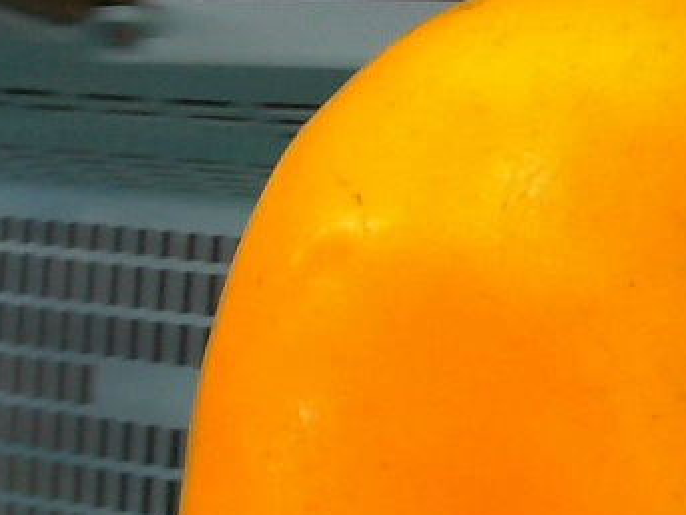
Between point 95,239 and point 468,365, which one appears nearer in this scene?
point 468,365

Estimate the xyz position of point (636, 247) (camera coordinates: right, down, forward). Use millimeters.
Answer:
(23, -1, 62)

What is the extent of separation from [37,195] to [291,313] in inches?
15.05

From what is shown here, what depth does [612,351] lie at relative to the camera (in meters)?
0.061

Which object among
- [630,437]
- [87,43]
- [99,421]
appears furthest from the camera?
[99,421]

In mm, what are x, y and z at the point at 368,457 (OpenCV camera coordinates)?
(2, 16, 61)

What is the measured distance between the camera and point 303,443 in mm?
62

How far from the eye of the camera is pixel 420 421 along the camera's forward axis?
61 mm

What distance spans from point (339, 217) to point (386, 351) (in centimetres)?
1.2

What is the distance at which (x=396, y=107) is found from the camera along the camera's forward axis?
0.069 meters

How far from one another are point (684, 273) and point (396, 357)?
0.078ft

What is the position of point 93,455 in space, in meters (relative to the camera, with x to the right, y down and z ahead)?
(-0.128, 0.102, 0.405)

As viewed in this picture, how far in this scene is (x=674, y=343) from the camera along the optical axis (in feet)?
0.200

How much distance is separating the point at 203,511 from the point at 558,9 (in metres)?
0.053

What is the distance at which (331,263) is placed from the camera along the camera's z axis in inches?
2.53

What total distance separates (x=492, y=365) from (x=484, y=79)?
0.95 inches

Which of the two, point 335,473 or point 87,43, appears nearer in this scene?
point 335,473

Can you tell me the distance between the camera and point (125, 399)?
406 mm

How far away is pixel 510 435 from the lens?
2.36 inches

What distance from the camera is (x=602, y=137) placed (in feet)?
0.210

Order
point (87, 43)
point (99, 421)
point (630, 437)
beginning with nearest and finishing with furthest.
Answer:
point (630, 437), point (87, 43), point (99, 421)

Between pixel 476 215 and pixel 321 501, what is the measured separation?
0.083 ft
